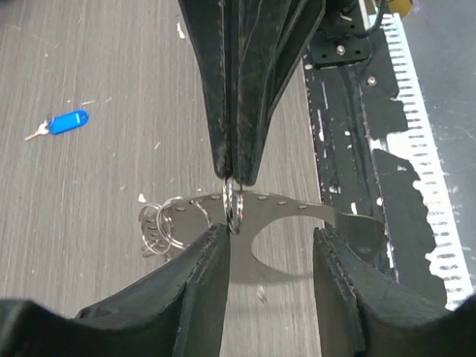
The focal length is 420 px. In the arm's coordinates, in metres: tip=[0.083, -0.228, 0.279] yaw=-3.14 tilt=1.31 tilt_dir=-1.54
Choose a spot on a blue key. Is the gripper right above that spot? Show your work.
Blue key: at (69, 121)
Going straight down, the gripper lands at: (301, 322)
Error right in the picture ≈ -0.271 m
Error up in the picture ≈ 0.228 m
Picture right, in the arm's axes = (cos(yaw), sin(yaw)) = (cos(-3.14), sin(-3.14)) = (-1.000, -0.002)
Picture up, in the arm's axes = (-sin(yaw), cos(yaw)) = (0.002, -1.000)
Move = error right × picture right + error up × picture up = -0.271 × (-1.000, -0.002) + 0.228 × (0.002, -1.000) = (0.271, -0.227) m
Goal = tip + move = (0.083, -0.228) + (0.271, -0.227) = (0.354, -0.455) m
Distance to move = √(0.271² + (-0.227)²) = 0.354 m
Lined up (within 0.02 m)? 0.354 ≥ 0.02, so no
